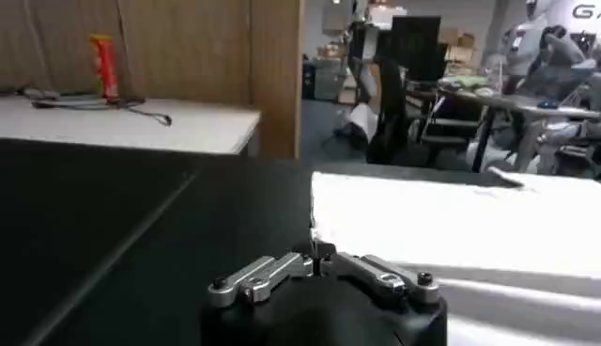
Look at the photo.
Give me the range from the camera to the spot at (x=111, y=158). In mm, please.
About 575 mm
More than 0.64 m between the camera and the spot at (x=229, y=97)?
Yep
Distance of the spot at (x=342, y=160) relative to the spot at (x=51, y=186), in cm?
About 284.8 cm
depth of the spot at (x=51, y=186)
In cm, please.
About 45.7 cm
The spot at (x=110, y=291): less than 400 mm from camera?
Yep
